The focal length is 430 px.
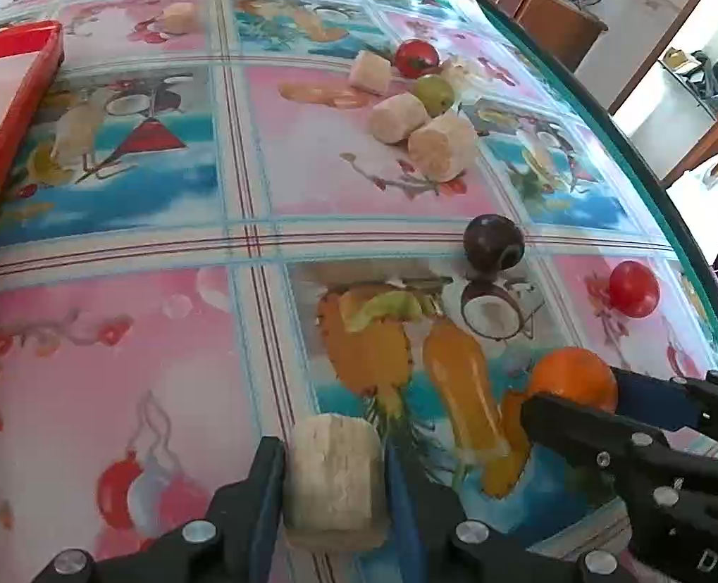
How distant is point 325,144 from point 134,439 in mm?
159

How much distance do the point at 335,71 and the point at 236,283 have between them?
0.175 m

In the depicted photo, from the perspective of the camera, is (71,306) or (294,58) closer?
(71,306)

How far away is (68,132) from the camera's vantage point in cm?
16.6

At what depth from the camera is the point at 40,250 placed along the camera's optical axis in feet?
0.431

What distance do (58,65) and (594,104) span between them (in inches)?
18.49

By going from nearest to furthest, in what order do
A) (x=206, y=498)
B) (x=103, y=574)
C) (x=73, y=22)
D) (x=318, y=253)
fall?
1. (x=103, y=574)
2. (x=206, y=498)
3. (x=318, y=253)
4. (x=73, y=22)

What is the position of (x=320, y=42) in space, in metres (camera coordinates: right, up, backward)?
(-0.025, 0.179, -0.273)

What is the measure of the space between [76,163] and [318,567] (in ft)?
0.612

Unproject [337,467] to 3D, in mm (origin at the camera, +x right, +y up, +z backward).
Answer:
(-5, -44, -101)

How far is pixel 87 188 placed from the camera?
0.152 m

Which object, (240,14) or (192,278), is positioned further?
(240,14)

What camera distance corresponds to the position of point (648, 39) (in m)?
1.017

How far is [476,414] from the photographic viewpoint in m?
0.151

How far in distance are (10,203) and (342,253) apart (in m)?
0.146

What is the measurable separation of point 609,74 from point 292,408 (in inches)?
64.95

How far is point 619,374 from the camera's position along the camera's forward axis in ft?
0.488

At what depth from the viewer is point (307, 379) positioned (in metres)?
0.139

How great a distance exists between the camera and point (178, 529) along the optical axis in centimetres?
6.8

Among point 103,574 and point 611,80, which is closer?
point 103,574

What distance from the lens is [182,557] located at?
0.200 ft

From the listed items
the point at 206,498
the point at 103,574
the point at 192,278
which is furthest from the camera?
the point at 192,278

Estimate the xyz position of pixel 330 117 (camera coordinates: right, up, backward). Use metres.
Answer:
(-0.014, 0.095, -0.221)
